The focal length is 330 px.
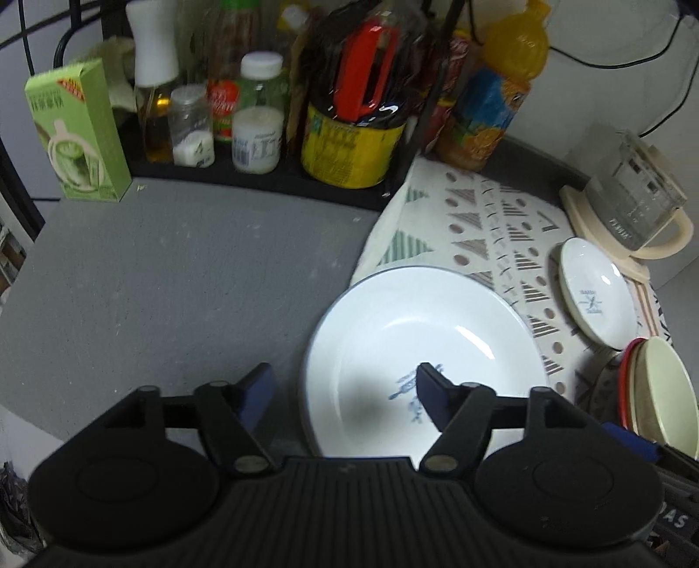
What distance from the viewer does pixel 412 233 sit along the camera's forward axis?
340 millimetres

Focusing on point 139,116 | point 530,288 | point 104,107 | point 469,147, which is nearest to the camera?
point 104,107

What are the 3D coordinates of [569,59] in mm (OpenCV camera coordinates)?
(335, -347, 302)

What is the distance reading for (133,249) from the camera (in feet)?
0.88

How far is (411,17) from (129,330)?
0.36m

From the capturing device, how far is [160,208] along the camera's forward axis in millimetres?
299

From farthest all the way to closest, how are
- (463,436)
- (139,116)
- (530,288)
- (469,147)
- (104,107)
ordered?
(469,147) > (530,288) > (139,116) > (104,107) > (463,436)

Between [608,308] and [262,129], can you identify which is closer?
[262,129]

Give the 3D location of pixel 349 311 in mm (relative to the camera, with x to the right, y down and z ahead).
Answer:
(3, 15, 250)

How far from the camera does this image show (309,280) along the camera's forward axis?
0.956 ft

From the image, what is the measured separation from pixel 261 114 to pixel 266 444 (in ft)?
1.00

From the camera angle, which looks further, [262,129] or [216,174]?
[216,174]

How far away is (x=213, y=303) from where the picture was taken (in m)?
0.26

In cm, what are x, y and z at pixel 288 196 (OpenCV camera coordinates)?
(-6.2, -10.3, 33.9)

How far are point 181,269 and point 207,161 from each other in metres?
0.14

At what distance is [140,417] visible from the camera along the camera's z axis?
0.08 m

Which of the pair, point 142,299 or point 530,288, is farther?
point 530,288

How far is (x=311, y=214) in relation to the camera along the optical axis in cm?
33.1

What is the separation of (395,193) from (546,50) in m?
0.28

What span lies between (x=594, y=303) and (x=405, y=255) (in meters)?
0.29

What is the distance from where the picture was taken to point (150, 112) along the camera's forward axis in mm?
262

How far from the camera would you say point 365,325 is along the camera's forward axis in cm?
25.7

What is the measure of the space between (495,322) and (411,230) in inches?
5.28
